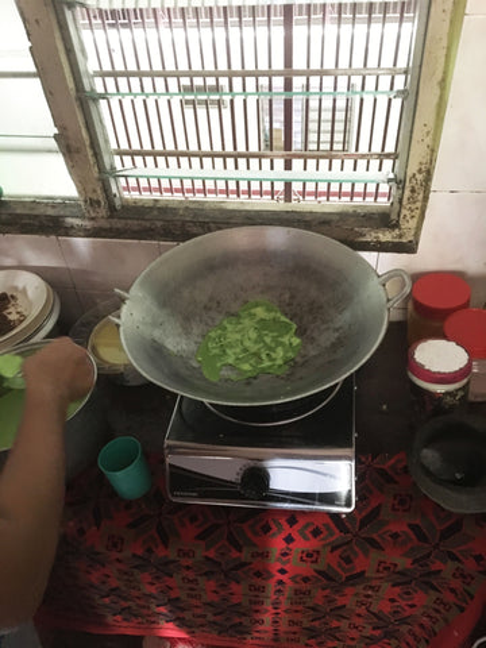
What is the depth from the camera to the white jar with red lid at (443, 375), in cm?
107.3
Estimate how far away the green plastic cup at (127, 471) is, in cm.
111.4
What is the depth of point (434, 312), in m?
1.25
